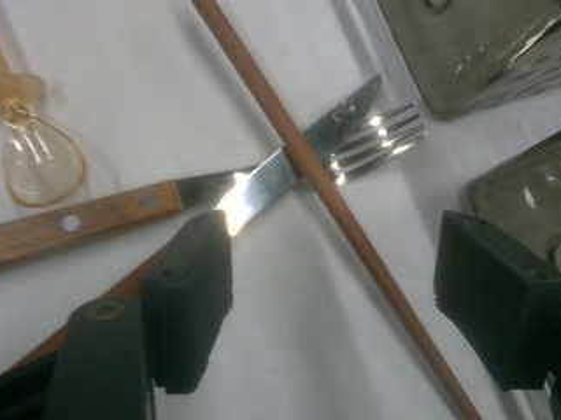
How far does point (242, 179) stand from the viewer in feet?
0.504

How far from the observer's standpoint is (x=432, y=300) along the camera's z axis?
158 millimetres

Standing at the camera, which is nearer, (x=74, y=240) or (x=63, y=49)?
(x=74, y=240)

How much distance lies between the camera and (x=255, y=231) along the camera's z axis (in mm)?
156

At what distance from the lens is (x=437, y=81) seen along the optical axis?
0.164 meters

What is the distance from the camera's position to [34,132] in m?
0.154

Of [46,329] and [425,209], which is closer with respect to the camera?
[46,329]

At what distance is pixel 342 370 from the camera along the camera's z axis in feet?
0.482

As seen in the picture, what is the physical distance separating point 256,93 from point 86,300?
10.1 centimetres

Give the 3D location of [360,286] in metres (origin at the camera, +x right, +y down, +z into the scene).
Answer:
(0.033, 0.031, 0.156)

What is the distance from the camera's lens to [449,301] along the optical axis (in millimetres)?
90

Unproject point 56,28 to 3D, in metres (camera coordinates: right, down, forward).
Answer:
(-0.095, -0.078, 0.166)

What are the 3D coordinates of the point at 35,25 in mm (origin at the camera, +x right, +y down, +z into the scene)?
(-103, -78, 165)

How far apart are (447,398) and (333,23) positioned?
176 millimetres

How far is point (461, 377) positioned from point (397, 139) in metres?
0.104

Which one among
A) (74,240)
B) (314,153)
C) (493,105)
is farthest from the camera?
(493,105)

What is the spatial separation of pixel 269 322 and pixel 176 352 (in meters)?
0.081

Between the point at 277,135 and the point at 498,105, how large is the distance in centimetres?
11.6

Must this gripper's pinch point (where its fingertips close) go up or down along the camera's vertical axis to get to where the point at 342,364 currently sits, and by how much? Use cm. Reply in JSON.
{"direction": "down", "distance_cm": 5.4}

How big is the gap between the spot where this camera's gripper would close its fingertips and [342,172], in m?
0.059

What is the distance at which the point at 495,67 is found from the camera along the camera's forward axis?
137 millimetres

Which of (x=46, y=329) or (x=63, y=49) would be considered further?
(x=63, y=49)

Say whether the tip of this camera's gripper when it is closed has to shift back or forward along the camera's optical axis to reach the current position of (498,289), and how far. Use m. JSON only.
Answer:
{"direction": "back", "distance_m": 0.039}

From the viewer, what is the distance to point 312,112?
0.172 m

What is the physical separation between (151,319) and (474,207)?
148mm

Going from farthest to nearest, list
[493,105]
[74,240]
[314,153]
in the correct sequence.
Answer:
[493,105]
[314,153]
[74,240]

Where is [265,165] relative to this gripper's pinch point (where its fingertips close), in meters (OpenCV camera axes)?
(-0.020, -0.025, 0.045)
